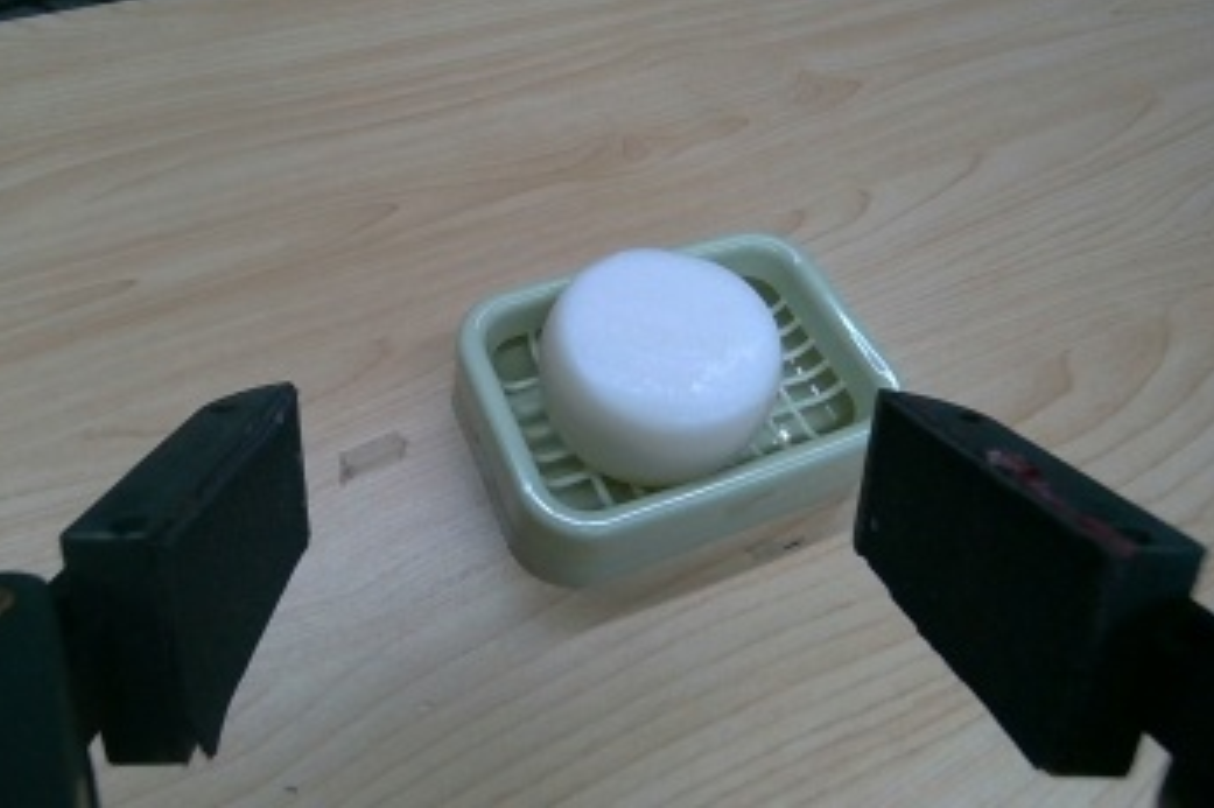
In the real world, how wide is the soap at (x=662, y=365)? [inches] 2.5 in
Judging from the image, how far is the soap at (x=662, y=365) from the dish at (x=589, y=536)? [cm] 4.8 cm
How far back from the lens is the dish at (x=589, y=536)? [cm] 19.4 cm
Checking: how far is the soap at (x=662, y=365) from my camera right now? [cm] 19.7 cm
